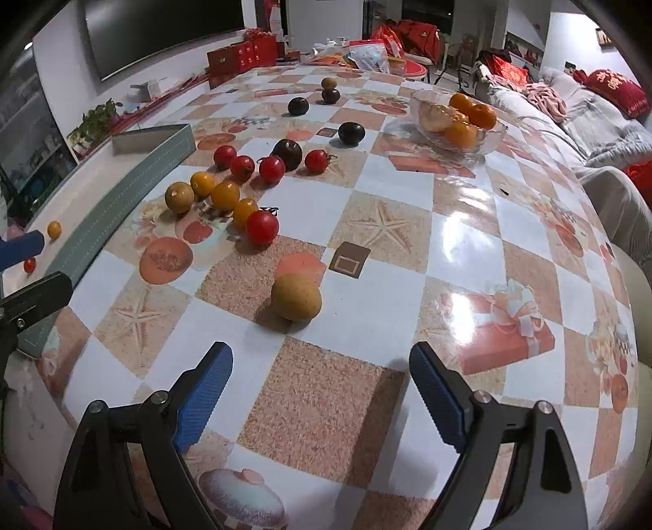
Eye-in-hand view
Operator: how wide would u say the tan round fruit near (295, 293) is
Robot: approx. 0.025m
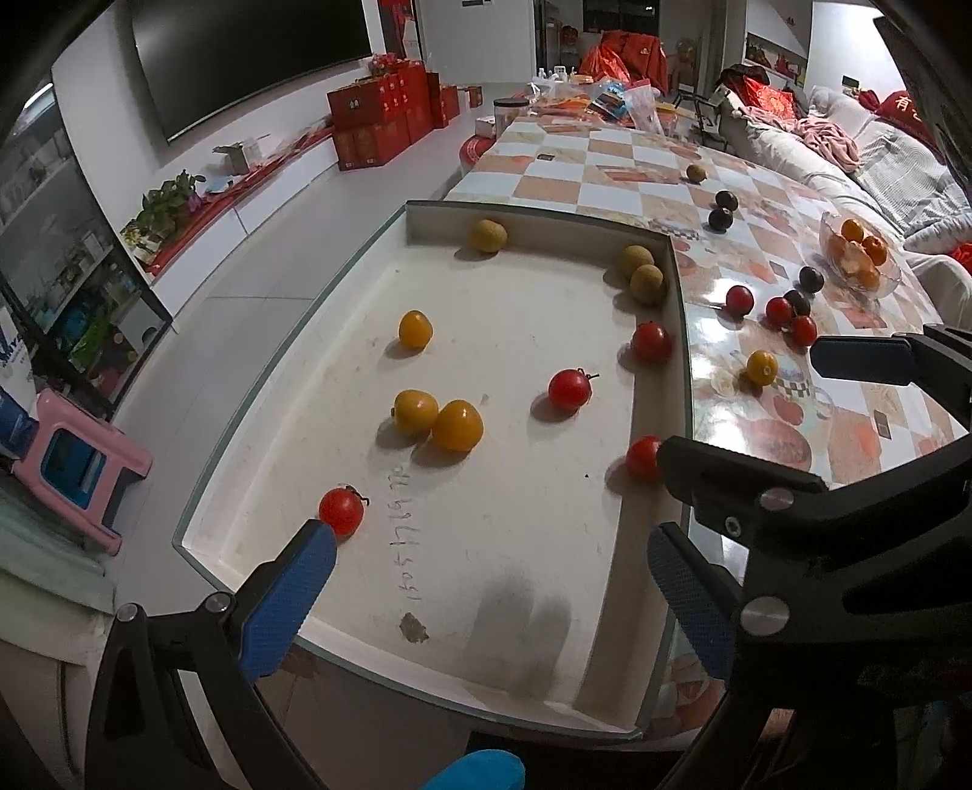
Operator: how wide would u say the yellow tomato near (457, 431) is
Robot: approx. 0.021m
